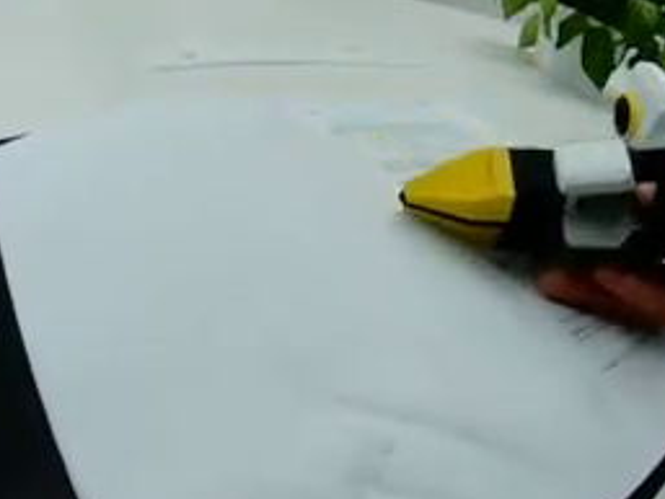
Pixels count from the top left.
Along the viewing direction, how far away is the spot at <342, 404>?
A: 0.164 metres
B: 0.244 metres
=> A: 0.164 metres
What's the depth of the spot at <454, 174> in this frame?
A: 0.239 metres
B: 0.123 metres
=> A: 0.239 metres
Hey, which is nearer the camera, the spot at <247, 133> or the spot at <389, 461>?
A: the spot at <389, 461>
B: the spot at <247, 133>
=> A: the spot at <389, 461>
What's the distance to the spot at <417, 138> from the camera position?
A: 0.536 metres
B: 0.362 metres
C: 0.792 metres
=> B: 0.362 metres
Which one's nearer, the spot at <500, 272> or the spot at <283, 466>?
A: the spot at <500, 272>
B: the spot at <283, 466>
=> B: the spot at <283, 466>
